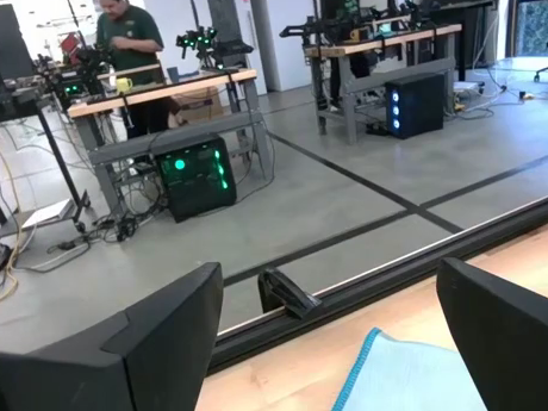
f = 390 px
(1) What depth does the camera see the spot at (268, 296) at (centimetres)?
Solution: roughly 39.1 centimetres
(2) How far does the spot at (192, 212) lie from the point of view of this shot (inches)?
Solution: roughly 107.0 inches
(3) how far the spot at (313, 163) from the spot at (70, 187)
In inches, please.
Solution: roughly 75.0 inches
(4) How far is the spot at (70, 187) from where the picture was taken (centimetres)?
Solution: roughly 299.9 centimetres
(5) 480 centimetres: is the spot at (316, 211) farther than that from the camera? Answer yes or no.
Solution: no
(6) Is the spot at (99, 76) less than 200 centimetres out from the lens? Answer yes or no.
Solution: no
